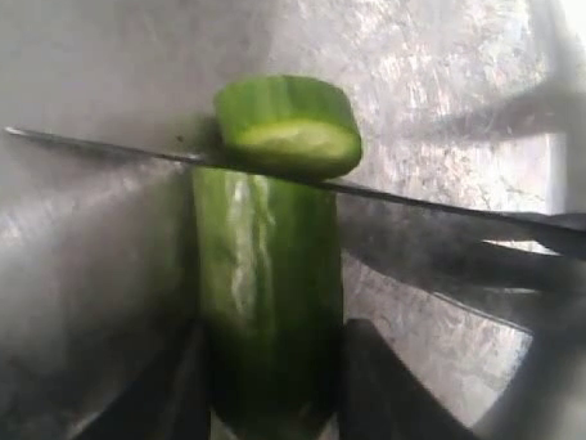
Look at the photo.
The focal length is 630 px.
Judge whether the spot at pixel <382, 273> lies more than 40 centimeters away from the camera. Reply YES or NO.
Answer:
NO
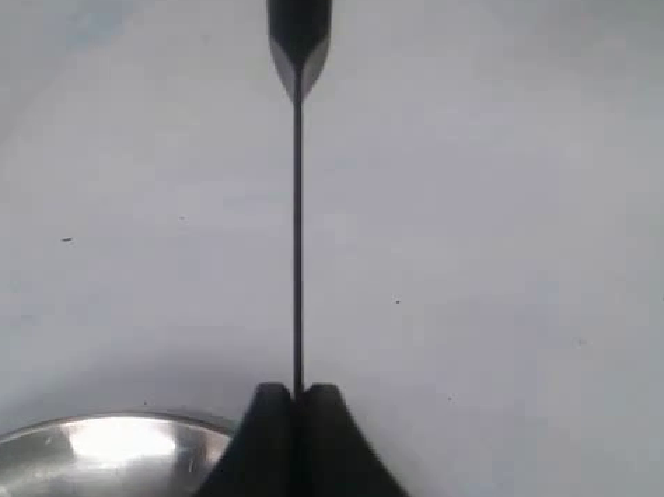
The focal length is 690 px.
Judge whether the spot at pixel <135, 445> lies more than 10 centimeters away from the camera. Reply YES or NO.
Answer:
YES
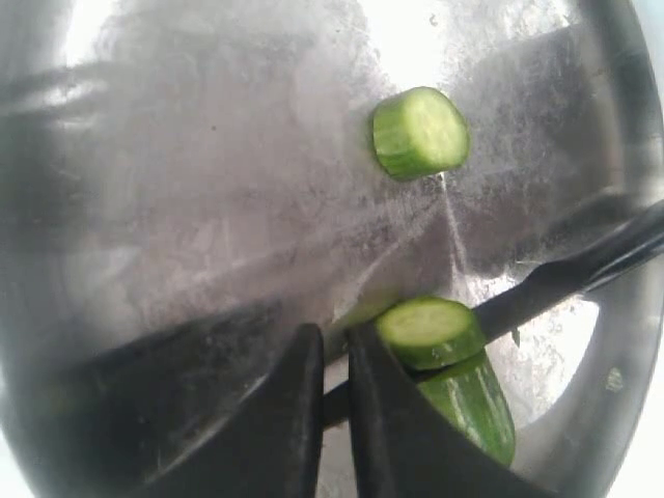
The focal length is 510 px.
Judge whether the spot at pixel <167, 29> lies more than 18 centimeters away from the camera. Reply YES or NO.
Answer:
NO
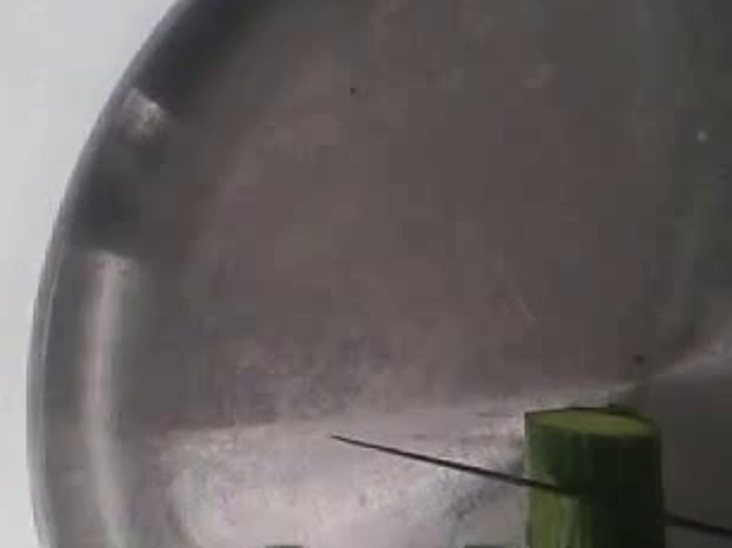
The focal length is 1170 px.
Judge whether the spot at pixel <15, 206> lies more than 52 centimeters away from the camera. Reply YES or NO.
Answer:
NO
